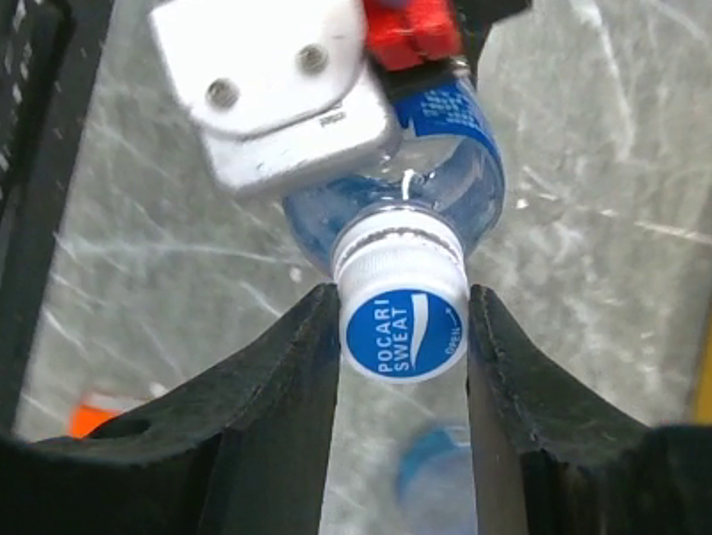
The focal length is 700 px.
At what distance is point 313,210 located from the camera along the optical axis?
181 mm

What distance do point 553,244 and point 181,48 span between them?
32.3cm

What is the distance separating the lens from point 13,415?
43.6 centimetres

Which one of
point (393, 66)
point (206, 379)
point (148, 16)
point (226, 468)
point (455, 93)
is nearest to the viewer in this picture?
point (226, 468)

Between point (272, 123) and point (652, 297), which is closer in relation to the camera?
point (272, 123)

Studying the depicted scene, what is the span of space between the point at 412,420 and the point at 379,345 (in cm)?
31.3

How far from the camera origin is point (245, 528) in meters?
0.071

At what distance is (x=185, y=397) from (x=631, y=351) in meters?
0.406

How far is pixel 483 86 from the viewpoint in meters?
0.403

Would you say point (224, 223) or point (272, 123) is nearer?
point (272, 123)

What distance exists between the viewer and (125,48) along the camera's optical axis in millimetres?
393

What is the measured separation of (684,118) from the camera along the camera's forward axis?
41.1cm

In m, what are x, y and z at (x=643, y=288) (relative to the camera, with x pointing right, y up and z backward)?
(0.184, -0.014, -0.434)

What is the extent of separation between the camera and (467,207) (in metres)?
0.178

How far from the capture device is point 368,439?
17.55 inches

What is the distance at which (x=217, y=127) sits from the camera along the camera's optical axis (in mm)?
146

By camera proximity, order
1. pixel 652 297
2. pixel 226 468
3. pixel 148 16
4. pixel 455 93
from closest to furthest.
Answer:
pixel 226 468 → pixel 455 93 → pixel 148 16 → pixel 652 297

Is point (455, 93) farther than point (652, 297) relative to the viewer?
No

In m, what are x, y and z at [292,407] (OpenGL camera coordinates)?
(-0.008, -0.018, -0.094)

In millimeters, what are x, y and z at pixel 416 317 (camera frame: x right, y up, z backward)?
(12, -10, -139)

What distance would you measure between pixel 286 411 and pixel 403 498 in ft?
1.047

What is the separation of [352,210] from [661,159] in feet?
1.035

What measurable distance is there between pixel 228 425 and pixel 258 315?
0.351 m
